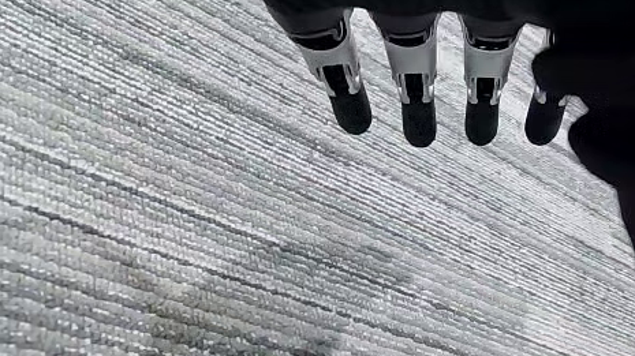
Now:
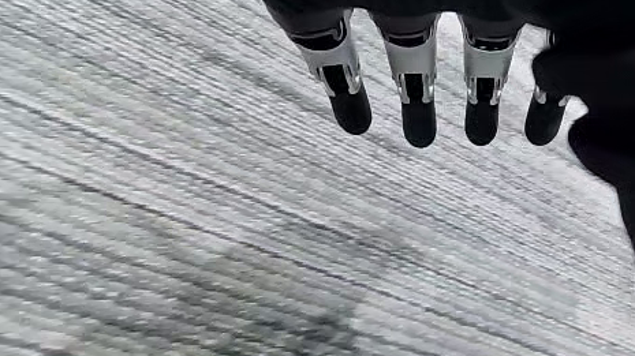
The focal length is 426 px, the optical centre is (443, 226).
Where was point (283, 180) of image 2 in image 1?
[258, 206]
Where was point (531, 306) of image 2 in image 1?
[515, 324]
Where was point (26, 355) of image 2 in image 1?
out of view
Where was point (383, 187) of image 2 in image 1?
[357, 210]
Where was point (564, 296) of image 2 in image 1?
[548, 313]
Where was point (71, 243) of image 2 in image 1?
out of view
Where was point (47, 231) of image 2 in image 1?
out of view
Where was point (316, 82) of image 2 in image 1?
[289, 103]
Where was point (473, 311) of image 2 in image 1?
[456, 333]
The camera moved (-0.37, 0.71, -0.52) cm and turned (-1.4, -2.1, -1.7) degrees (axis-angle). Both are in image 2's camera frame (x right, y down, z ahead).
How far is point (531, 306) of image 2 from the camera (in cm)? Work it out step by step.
In image 1: (515, 324)
Lens distortion: small
With the camera's turn undone = (515, 324) rotated by (1.4, 2.1, 1.7) degrees = (528, 316)
Disparity in y = 316 - 306 = 10 px
Pixels from centre = 316 - 226 = 90 px
Depth = (focal length * move down - pixels from centre * move ahead) / disparity = (426 * 0.71 - 90 * (-0.52)) / 10 = (302.46 - (-46.8)) / 10 = 349.26 / 10 = 34.9 cm
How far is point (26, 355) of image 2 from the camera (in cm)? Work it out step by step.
In image 1: out of view, so can't triangulate
Estimated depth ~ 17.4 cm
